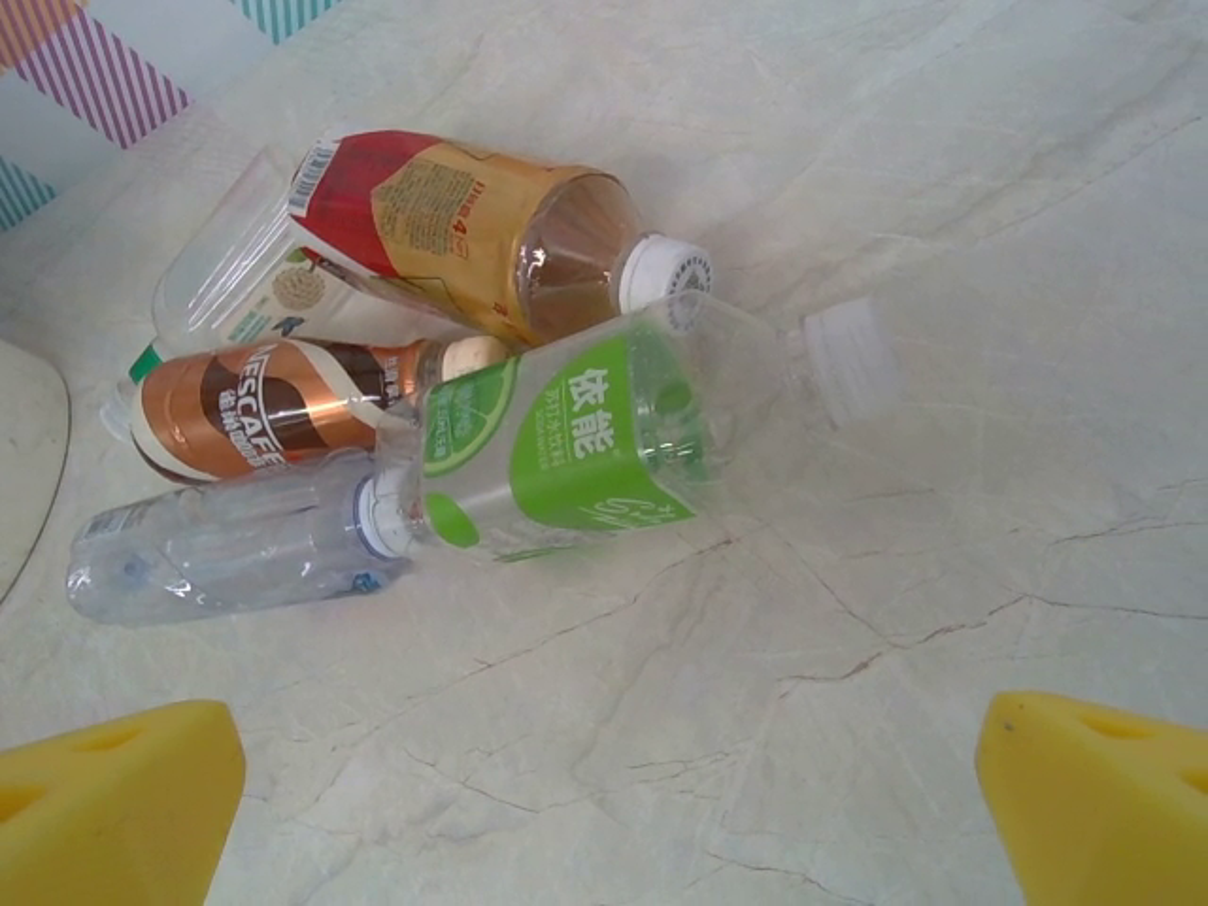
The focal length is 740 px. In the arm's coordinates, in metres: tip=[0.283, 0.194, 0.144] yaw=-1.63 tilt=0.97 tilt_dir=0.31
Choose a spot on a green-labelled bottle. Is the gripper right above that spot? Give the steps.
Green-labelled bottle: pixel (567, 444)
Where the gripper would land: (834, 761)
Error right in the image ≈ -0.049 m
Error up in the image ≈ 0.081 m
Image right, in the arm's axes = (cos(yaw), sin(yaw)) = (cos(-1.63), sin(-1.63)) = (-0.059, -0.998)
Image up, in the arm's axes = (-sin(yaw), cos(yaw)) = (0.998, -0.059)
Move = error right × image right + error up × image up = -0.049 × (-0.059, -0.998) + 0.081 × (0.998, -0.059) = (0.084, 0.044) m
Target = tip + move = (0.283, 0.194) + (0.084, 0.044) = (0.367, 0.238) m
Length of the move = √(0.084² + 0.044²) = 0.095 m
Lined up (within 0.02 m)? 0.095 ≥ 0.02, so no
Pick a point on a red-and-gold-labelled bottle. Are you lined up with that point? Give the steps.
Red-and-gold-labelled bottle: pixel (472, 218)
Where the gripper would land: (834, 761)
Error right in the image ≈ -0.080 m
Error up in the image ≈ 0.167 m
Image right, in the arm's axes = (cos(yaw), sin(yaw)) = (cos(-1.63), sin(-1.63)) = (-0.059, -0.998)
Image up, in the arm's axes = (-sin(yaw), cos(yaw)) = (0.998, -0.059)
Move = error right × image right + error up × image up = -0.080 × (-0.059, -0.998) + 0.167 × (0.998, -0.059) = (0.171, 0.070) m
Target = tip + move = (0.283, 0.194) + (0.171, 0.070) = (0.454, 0.264) m
Length of the move = √(0.171² + 0.070²) = 0.185 m
Lined up (within 0.02 m)? 0.185 ≥ 0.02, so no
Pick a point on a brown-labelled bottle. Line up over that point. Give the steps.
Brown-labelled bottle: pixel (284, 406)
Where the gripper would land: (834, 761)
Error right in the image ≈ -0.178 m
Error up in the image ≈ 0.129 m
Image right, in the arm's axes = (cos(yaw), sin(yaw)) = (cos(-1.63), sin(-1.63)) = (-0.059, -0.998)
Image up, in the arm's axes = (-sin(yaw), cos(yaw)) = (0.998, -0.059)
Move = error right × image right + error up × image up = -0.178 × (-0.059, -0.998) + 0.129 × (0.998, -0.059) = (0.139, 0.170) m
Target = tip + move = (0.283, 0.194) + (0.139, 0.170) = (0.422, 0.364) m
Length of the move = √(0.139² + 0.170²) = 0.220 m
Lined up already (within 0.02 m)? 0.220 ≥ 0.02, so no
